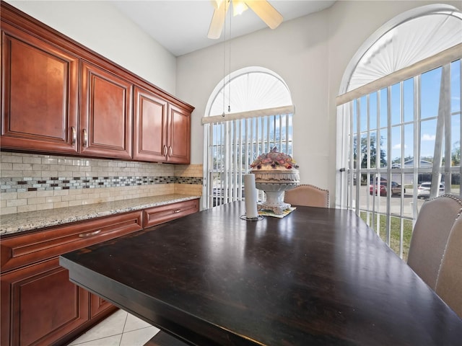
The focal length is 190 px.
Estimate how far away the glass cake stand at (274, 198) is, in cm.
135.3
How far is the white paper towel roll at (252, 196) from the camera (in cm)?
118.5
